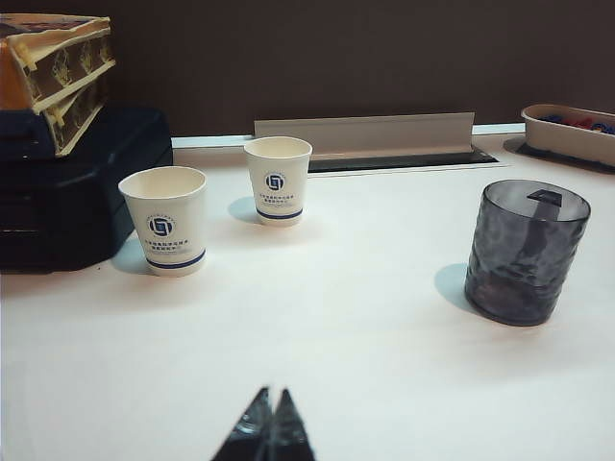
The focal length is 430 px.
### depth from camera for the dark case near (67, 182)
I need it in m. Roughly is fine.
~0.38 metres.

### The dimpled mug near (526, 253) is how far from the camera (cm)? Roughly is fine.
~33 centimetres.

